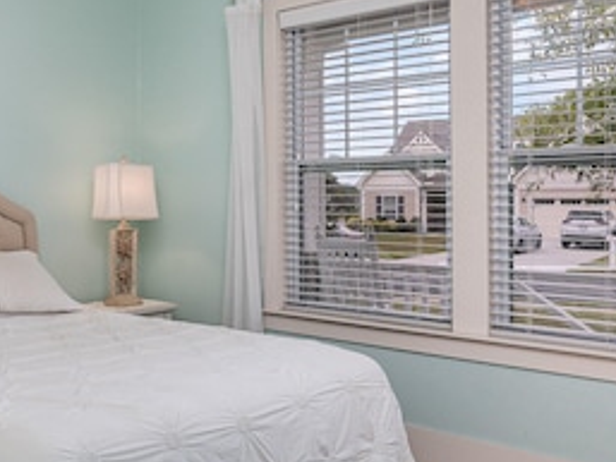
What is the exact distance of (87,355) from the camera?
2562 millimetres

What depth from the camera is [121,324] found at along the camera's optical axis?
3173 millimetres

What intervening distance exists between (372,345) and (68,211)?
1.85 meters

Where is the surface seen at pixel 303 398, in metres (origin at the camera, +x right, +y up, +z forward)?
(-0.03, -0.49, 2.33)

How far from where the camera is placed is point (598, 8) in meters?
3.22

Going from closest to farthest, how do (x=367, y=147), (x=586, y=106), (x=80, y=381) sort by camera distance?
1. (x=80, y=381)
2. (x=586, y=106)
3. (x=367, y=147)

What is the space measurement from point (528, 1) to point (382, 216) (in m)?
1.16

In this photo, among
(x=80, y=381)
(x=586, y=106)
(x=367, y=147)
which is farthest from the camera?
(x=367, y=147)

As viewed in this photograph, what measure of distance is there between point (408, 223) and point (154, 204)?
144cm

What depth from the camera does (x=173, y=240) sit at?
4552 millimetres

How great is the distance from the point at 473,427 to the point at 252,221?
1.45 m

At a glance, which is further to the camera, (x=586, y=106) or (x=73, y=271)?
(x=73, y=271)

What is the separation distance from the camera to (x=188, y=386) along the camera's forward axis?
2.18 m

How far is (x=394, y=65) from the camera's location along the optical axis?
12.4 feet

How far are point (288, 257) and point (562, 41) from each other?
1.68 metres

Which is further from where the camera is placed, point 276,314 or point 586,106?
point 276,314

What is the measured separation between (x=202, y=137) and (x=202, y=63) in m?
0.43

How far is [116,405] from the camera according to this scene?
1.95 metres

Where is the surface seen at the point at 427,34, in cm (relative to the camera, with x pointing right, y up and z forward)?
(53, 91, 364)

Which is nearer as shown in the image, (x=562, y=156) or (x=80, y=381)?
(x=80, y=381)

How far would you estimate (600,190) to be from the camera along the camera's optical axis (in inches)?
128

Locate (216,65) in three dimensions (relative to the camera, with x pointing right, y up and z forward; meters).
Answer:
(-0.53, 0.94, 4.28)

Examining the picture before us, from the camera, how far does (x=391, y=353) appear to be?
3756 millimetres
